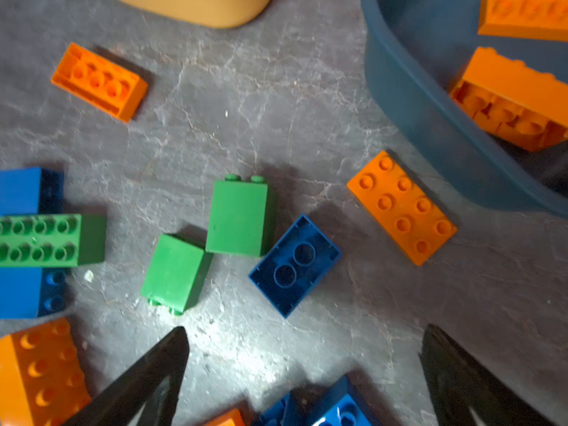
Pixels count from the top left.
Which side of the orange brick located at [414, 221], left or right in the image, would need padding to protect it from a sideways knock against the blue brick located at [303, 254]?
left
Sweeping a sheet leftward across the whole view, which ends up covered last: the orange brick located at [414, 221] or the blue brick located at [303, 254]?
the blue brick
